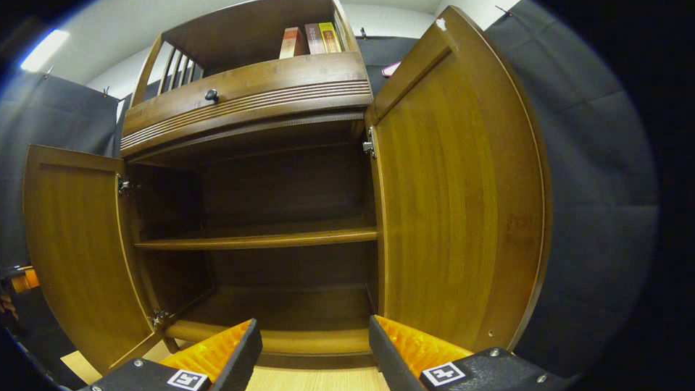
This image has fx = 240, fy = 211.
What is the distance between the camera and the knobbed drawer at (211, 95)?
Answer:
About 35.3 cm.
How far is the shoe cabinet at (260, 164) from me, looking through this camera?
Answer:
About 73.0 cm.
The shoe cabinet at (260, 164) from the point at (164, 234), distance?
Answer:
About 40.4 cm.
